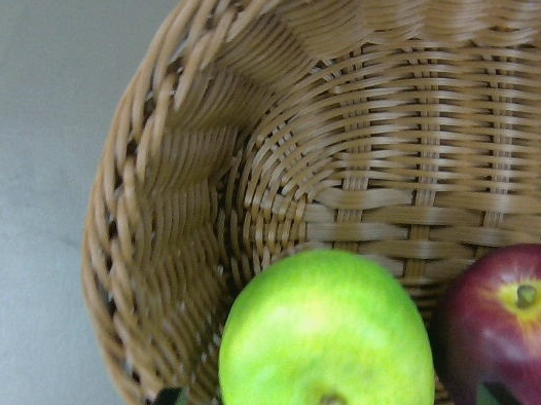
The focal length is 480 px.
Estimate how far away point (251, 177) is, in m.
0.208
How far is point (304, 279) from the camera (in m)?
0.167
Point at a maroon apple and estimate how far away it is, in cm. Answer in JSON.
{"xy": [528, 321], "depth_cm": 17.2}
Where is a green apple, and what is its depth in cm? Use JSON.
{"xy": [326, 372], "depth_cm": 16.0}
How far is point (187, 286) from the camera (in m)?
0.193
